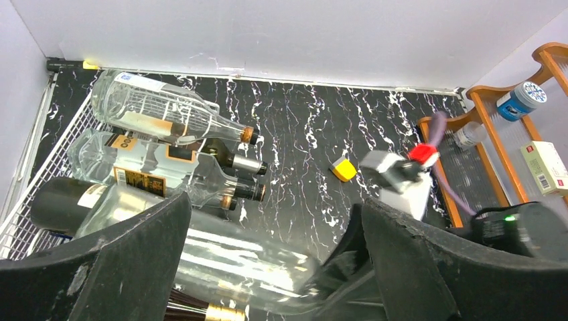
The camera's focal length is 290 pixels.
<question>If the camera-carrying gripper advances 140 millimetres, do the fingertips travel past the point even with the wine bottle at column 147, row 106?
Options: Yes | No</question>
<answer>No</answer>
<question>Is the white label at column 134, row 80 within 530 millimetres of the gripper's fingertips, taking the shortest straight path?
Options: Yes | No</question>
<answer>Yes</answer>
<question>Looking at this image, is the gripper to the left of the wine bottle?
Options: No | Yes</question>
<answer>No</answer>
